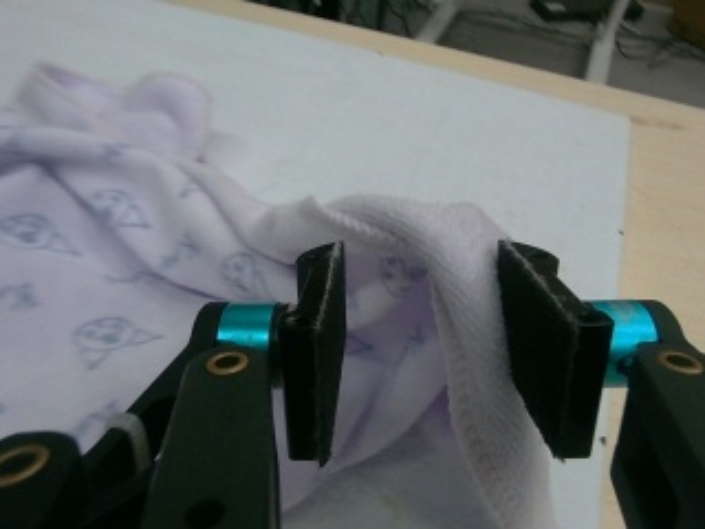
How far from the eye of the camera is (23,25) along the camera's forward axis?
1.319 feet

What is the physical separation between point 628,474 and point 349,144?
0.268m

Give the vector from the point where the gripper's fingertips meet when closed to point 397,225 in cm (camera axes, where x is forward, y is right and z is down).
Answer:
(0.5, -0.2, -1.6)

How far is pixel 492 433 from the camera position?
10.0cm

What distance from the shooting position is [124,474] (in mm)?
61

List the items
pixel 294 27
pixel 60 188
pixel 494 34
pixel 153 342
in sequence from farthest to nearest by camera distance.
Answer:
pixel 494 34
pixel 294 27
pixel 60 188
pixel 153 342

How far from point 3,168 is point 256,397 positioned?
24.1cm

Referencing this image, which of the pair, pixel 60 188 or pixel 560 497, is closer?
pixel 560 497

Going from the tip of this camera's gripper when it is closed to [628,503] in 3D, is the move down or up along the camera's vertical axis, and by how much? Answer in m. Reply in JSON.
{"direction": "down", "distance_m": 0.028}

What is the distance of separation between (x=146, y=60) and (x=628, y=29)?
2100mm

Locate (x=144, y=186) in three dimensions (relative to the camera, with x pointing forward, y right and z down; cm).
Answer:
(23.3, -9.9, -3.8)

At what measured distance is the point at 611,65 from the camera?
5.490 feet

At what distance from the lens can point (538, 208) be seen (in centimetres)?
27.6

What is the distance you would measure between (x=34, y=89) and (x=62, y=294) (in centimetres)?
13.0

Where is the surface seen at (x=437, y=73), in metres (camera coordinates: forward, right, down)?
(0.369, 0.066, -0.148)

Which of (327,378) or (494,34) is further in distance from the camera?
(494,34)

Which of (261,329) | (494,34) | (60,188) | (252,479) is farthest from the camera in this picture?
(494,34)

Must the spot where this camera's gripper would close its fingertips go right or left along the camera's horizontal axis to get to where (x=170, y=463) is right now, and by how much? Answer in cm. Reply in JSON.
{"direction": "left", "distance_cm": 3.3}

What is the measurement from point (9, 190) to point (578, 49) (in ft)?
6.576

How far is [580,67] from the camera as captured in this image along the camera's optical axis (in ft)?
5.514

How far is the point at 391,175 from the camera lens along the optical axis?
0.291 meters

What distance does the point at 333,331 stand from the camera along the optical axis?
84 mm

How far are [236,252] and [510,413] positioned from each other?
14.8 centimetres

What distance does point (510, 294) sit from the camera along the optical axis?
0.095 metres

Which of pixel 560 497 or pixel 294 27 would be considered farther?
pixel 294 27

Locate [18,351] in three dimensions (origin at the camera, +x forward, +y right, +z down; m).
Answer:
(0.203, -0.138, 0.036)

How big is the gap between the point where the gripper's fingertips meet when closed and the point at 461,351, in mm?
18
